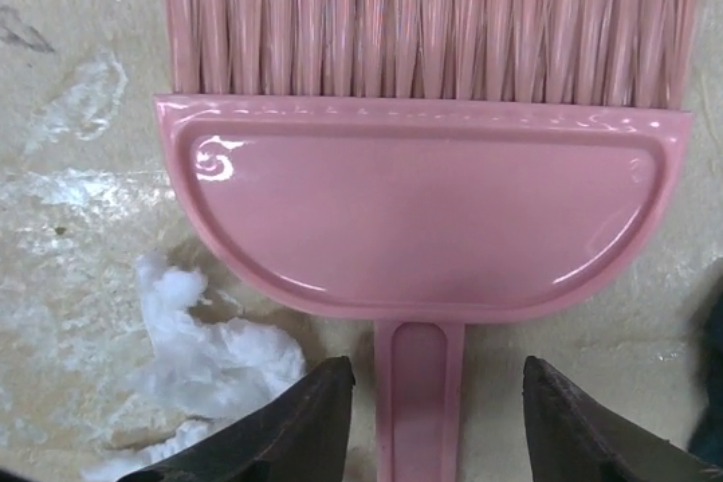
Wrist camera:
To find the pink brush @ x=419, y=199 in the image after spotting the white scrap @ x=204, y=360, should I look left or right?
Options: right | left
right
After the wrist spins the camera half a turn around its viewing axis, where would the white scrap @ x=204, y=360 be relative to the pink brush @ x=419, y=199: left or right?
Options: right | left
right
If y counts upward from the bottom of the image, does min(y of the pink brush @ x=419, y=199, y of the brush handle @ x=423, y=439) equal the y of the pink brush @ x=419, y=199?
Options: no | yes
no
Reading the photo row by row from the top, which of the brush handle @ x=423, y=439 or the pink brush @ x=419, y=199 would you reach first?
Options: the pink brush | the brush handle
the pink brush
